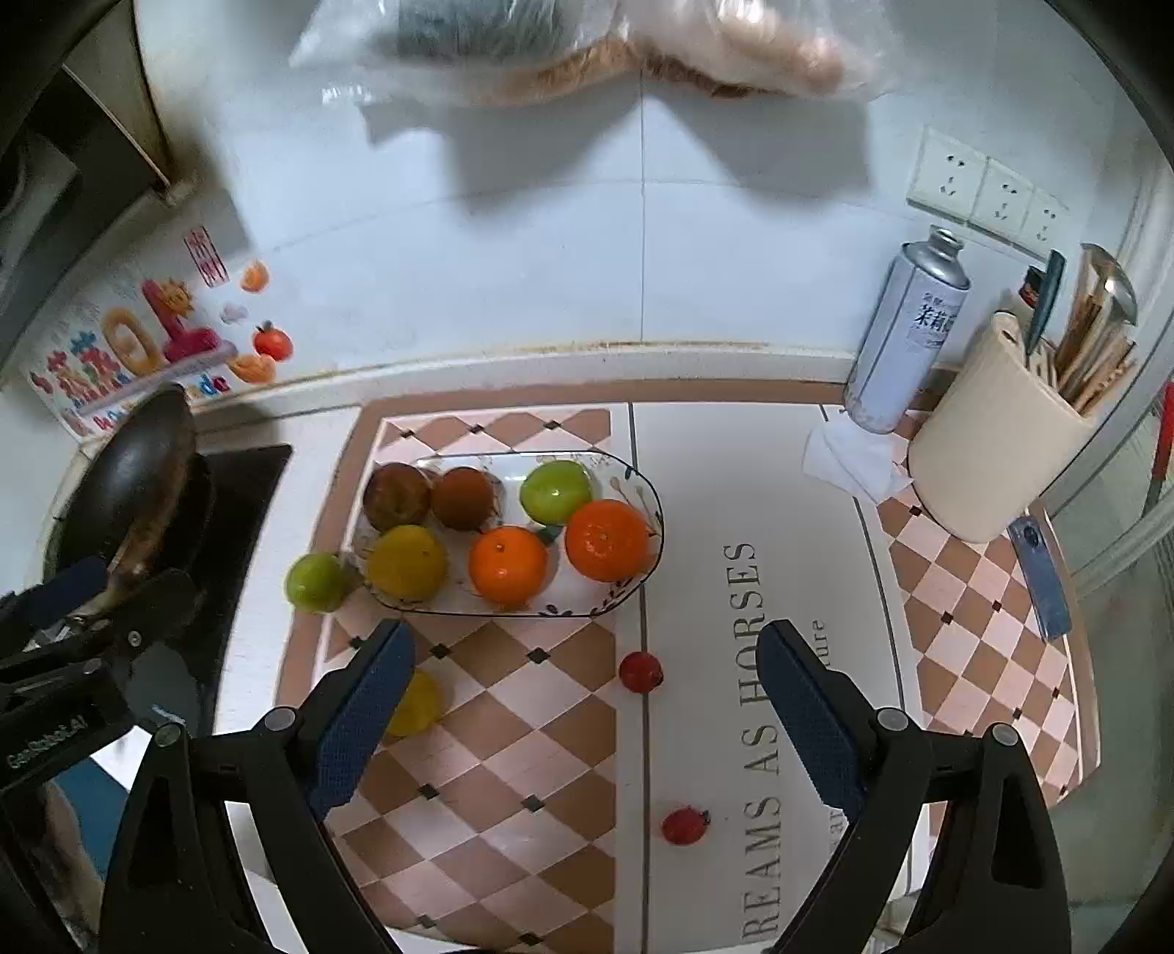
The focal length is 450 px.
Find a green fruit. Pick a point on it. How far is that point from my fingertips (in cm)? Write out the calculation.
Where the fingertips would meet: pixel (587, 623), depth ≈ 12.9 cm
Green fruit: pixel (556, 488), depth ≈ 35.9 cm
Ahead = object depth - fingertip depth = 35.9 - 12.9 = 23.0 cm
Right of the fingertips ≈ -2.3 cm
Down from the fingertips ≈ -4.4 cm
Total distance = √(ahead² + right² + down²) = √(23.0² + (-2.3)² + (-4.4)²) = 23.5 cm
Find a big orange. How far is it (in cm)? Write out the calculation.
Pixel: (507, 558)
Edge pixels: (476, 590), (540, 539)
Span in the image = √((540 - 476)² + (590 - 539)²) = 82 px
Actual span ≈ 6.1 cm
Depth = focal length × actual span / span in the image = 450 × 6.1 / 82 = 33.5 cm
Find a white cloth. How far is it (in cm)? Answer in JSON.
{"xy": [845, 455], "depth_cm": 40.9}
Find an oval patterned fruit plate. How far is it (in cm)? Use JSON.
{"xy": [569, 594], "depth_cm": 35.6}
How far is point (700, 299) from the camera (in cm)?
41.7
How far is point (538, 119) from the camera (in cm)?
26.3
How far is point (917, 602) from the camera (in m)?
0.330
